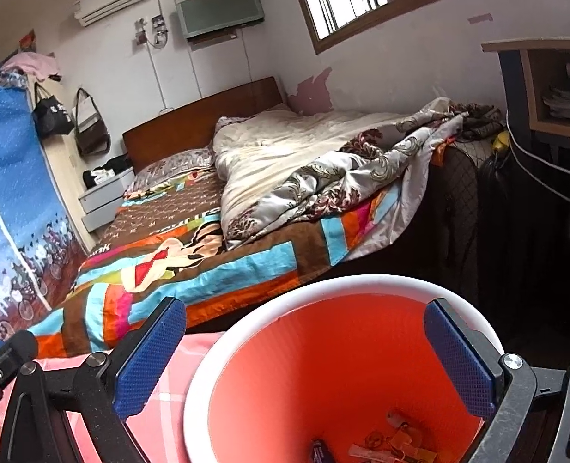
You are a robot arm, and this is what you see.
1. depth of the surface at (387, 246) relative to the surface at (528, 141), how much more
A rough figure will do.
29 cm
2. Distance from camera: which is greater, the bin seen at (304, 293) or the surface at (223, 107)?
the surface at (223, 107)
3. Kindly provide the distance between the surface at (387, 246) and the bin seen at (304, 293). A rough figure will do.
36 cm
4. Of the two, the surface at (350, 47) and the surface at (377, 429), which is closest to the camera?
the surface at (377, 429)
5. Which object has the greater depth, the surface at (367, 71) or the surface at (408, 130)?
the surface at (367, 71)
